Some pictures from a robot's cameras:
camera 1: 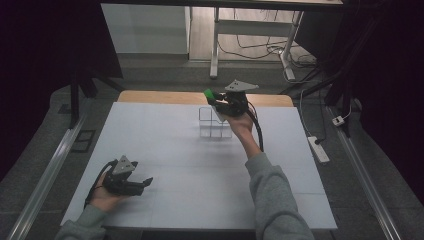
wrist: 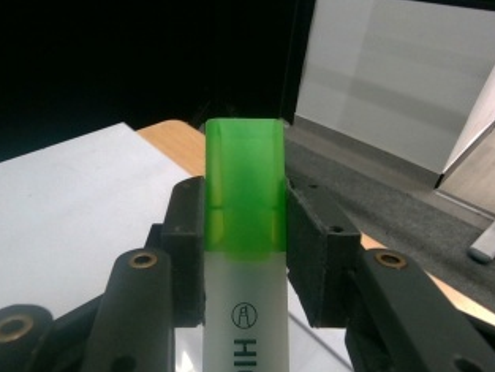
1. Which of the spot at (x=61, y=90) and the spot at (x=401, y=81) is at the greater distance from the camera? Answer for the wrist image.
The spot at (x=401, y=81).
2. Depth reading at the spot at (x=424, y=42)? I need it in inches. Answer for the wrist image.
52.2 in.
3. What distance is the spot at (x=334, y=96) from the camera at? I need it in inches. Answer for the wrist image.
66.0 in.
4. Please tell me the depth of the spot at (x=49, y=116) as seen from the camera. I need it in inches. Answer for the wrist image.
34.7 in.
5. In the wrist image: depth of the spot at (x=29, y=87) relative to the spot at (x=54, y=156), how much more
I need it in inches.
14.7 in.
